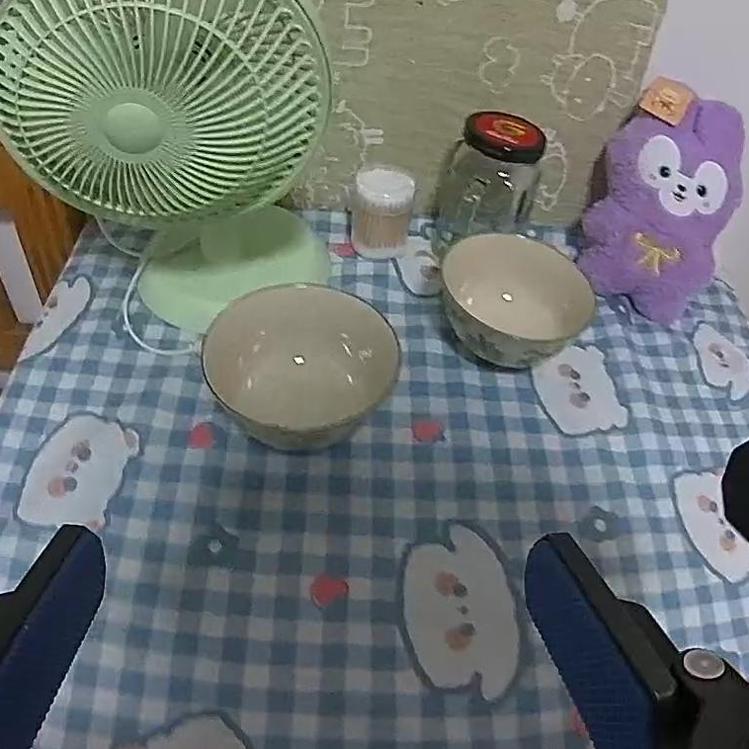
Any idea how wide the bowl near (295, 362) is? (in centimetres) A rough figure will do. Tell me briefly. In reality, the bowl near (295, 362) is 12 centimetres wide.
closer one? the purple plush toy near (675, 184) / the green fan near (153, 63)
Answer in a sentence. Between the purple plush toy near (675, 184) and the green fan near (153, 63), the one closer to the camera is the green fan.
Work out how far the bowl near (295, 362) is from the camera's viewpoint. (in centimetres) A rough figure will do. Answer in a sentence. The z-distance from the camera to the bowl near (295, 362) is 43 centimetres.
